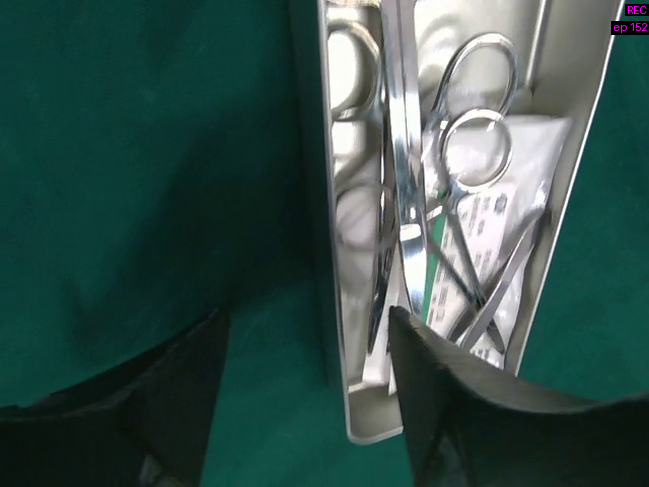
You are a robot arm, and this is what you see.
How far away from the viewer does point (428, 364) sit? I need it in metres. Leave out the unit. 0.095
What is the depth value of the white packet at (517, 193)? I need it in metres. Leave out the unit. 0.146
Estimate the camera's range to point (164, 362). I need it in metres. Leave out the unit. 0.093
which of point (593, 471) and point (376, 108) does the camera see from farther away point (376, 108)
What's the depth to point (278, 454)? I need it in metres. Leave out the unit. 0.206
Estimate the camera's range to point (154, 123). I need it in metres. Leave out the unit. 0.110
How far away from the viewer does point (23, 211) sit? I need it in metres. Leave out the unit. 0.111
